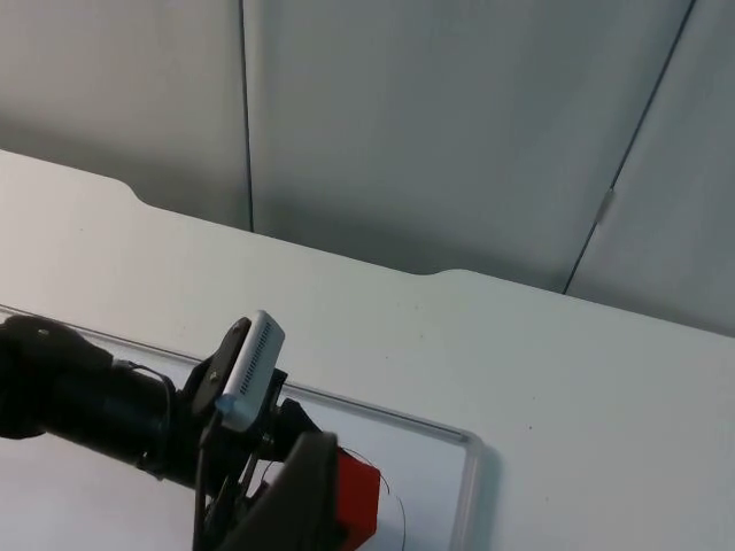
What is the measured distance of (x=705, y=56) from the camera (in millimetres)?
598

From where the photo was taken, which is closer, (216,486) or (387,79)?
(216,486)

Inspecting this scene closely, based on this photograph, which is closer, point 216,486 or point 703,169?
point 216,486

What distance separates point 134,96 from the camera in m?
0.808

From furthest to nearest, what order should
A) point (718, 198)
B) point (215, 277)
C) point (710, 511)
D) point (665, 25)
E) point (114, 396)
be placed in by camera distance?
point (215, 277)
point (718, 198)
point (710, 511)
point (665, 25)
point (114, 396)

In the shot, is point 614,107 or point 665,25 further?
point 614,107

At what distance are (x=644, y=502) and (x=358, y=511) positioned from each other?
1.013ft

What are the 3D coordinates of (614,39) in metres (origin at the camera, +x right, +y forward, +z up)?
(0.214, 0.609, 0.221)

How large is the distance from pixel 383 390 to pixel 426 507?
0.128m

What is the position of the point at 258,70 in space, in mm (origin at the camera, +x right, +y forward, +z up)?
(-112, 731, 234)

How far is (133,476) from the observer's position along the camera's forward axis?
1.945ft

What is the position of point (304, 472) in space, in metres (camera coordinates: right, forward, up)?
(-0.009, 0.098, -0.025)

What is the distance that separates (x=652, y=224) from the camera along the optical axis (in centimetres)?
73.5

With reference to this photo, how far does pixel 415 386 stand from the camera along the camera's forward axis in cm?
69.8

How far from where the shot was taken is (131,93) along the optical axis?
0.805 m

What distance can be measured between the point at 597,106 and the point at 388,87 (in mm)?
201

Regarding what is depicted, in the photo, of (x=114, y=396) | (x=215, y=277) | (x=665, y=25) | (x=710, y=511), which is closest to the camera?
(x=114, y=396)

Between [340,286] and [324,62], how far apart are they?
0.237 m

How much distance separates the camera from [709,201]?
0.697 m

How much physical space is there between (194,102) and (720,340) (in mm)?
646

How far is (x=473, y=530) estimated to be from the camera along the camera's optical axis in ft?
1.970

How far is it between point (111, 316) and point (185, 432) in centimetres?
32.0

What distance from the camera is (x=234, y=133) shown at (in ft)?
2.633
